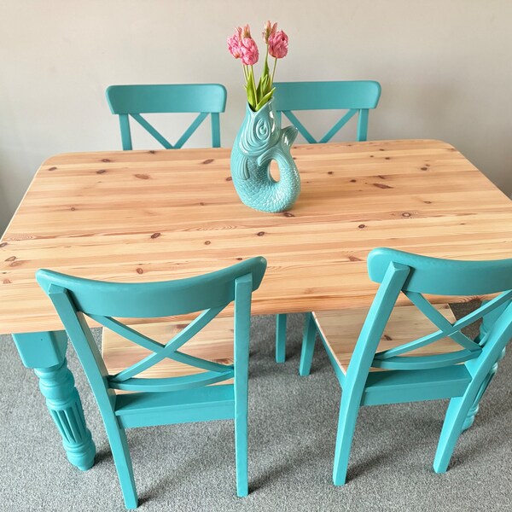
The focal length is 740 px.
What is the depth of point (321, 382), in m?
2.430
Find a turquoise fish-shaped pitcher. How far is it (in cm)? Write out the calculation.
Position in the image: (258, 160)
Edge pixels: (259, 109), (270, 212)
Size in the image = sqrt((270 - 259)^2 + (212 - 109)^2) = 104 px
Real size ≈ 27.6 cm
Depth = focal length * real size / size in the image = 740 * 27.6 / 104 = 196.4 cm
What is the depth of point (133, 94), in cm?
242.2
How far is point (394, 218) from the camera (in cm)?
201.2
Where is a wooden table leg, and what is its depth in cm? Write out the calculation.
Position in the image: (59, 392)
Edge pixels: (35, 333), (88, 468)
Size in the image = sqrt((88 - 35)^2 + (468 - 333)^2) = 145 px
Real size ≈ 37.2 cm
Depth = focal length * real size / size in the image = 740 * 37.2 / 145 = 189.8 cm
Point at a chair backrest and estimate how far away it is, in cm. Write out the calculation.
Position in the image: (154, 306)
Edge pixels: (65, 327), (249, 313)
Size in the image = sqrt((249 - 65)^2 + (327 - 313)^2) = 185 px
Real size ≈ 38.3 cm
Depth = focal length * real size / size in the image = 740 * 38.3 / 185 = 153.2 cm
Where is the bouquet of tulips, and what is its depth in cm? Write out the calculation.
Position in the image: (252, 56)
Edge pixels: (258, 109), (267, 21)
Size in the image = sqrt((267 - 258)^2 + (109 - 21)^2) = 88 px
Real size ≈ 21.7 cm
Depth = focal length * real size / size in the image = 740 * 21.7 / 88 = 182.5 cm
